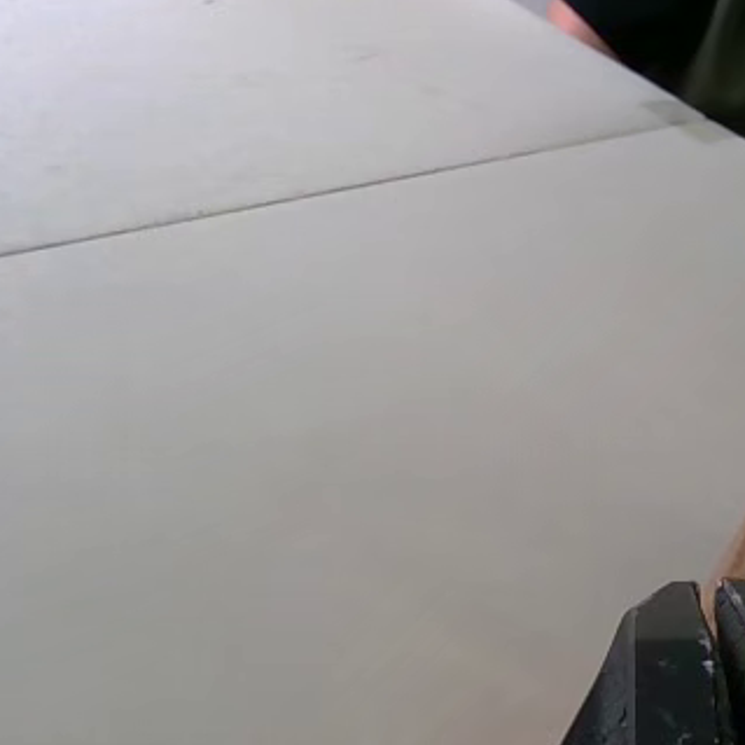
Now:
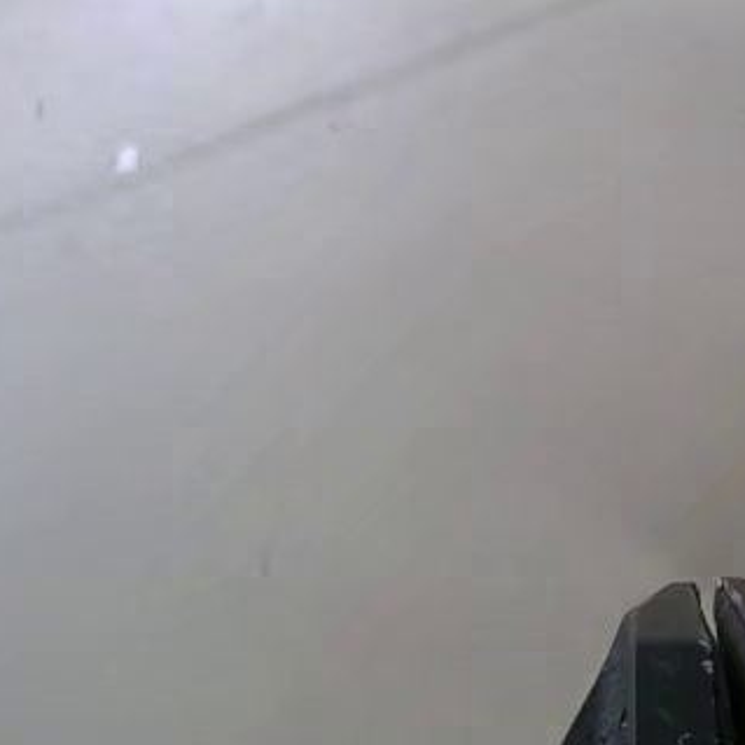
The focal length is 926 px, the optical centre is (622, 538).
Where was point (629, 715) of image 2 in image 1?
on the gripper
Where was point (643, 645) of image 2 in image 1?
on the gripper
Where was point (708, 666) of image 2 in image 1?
on the gripper
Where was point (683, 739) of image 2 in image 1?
on the gripper
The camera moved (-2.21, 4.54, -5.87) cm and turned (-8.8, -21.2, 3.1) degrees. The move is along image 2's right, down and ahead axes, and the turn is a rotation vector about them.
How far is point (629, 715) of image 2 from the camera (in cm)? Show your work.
Match in image 1: it moves with the camera, so can't triangulate
Depth ≈ 6.9 cm
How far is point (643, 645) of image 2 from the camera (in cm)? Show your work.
Match in image 1: it moves with the camera, so can't triangulate
Depth ≈ 7.5 cm
